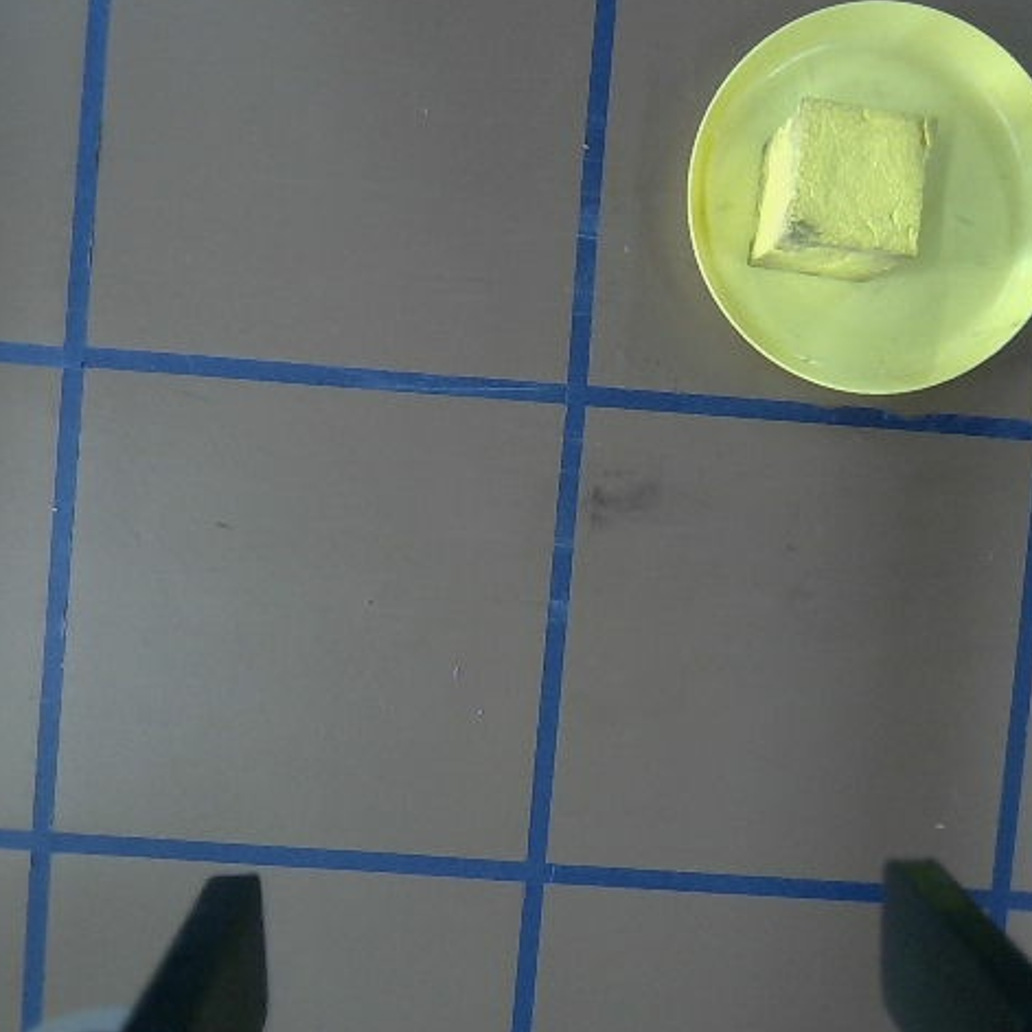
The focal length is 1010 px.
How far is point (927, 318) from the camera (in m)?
0.495
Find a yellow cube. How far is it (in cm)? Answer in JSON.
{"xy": [842, 163], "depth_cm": 43.1}
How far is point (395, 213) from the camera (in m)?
0.487
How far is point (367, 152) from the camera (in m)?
0.485
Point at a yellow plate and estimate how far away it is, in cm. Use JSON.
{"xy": [901, 331], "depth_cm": 49.5}
